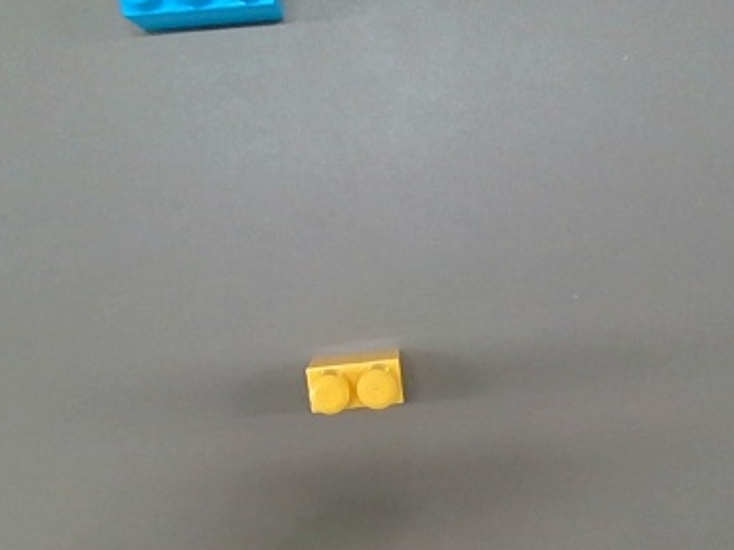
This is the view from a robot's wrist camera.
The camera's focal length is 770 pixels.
**How far back from the lens is pixel (366,126)? Use meters. Number only.**
0.529

**Estimate the distance from the camera to pixel (62,223). Use meters. Number only.**
0.543

**Camera-to-pixel (306,413) range? Use meters. Number only.**
0.549

**How far is pixel (300,219) from pixel (306,413)? Use meters. Number only.**
0.138

**distance camera pixel (300,219)
Use meters. Number only.**
0.536

**What depth would a depth sensor at the camera report for pixel (211,161)? Use meters. Number only.**
0.535

**Is distance camera to pixel (161,72) smaller than 0.4 meters? (yes/no)**
No

**Tell me how far into the scene pixel (733,370) sits, measured from the camera. Use meters. Number only.**
0.534

